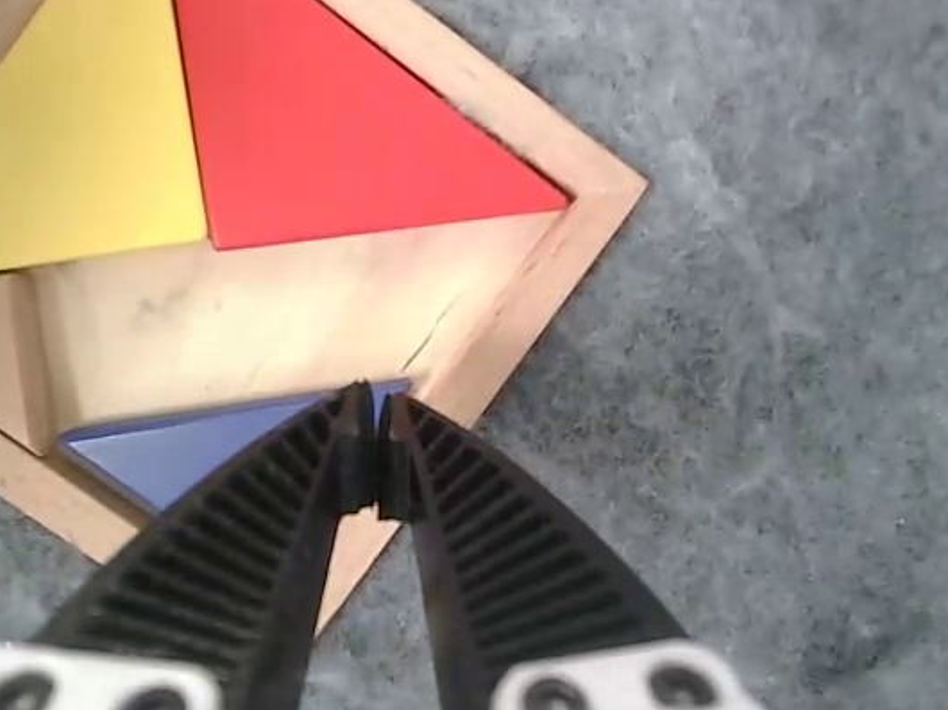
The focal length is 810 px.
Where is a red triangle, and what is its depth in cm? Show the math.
Location: (321, 136)
Endpoints: (212, 237), (367, 41)
Size in pixels = sqrt((367 - 212)^2 + (237 - 41)^2) = 250 px
True size ≈ 4.8 cm
Distance from the camera = focal length * true size / size in pixels = 810 * 4.8 / 250 = 15.6 cm
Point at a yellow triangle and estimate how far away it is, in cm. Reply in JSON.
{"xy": [67, 163], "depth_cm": 15.4}
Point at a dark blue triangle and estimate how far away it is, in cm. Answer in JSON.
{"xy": [154, 458], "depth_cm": 15.9}
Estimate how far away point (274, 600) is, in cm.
8.8
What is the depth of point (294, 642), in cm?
9.5
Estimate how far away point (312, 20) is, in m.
0.15
